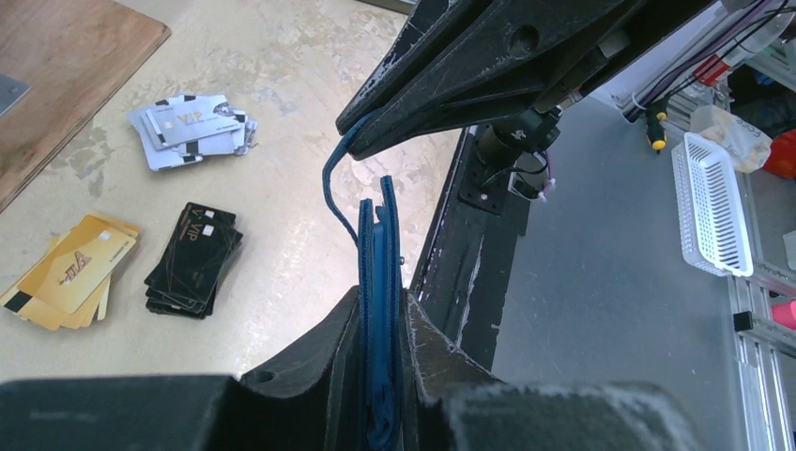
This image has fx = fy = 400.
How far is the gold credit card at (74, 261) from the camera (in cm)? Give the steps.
Actual size ≈ 5.7 cm
Opposite edges: (57, 244), (98, 285)
Size in pixels = √((98 - 57)² + (285 - 244)²) = 58 px
Distance from the camera = focal length × actual size / size in pixels = 400 × 5.7 / 58 = 39.3 cm
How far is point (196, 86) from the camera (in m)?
0.532
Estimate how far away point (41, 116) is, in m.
0.444
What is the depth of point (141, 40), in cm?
52.5
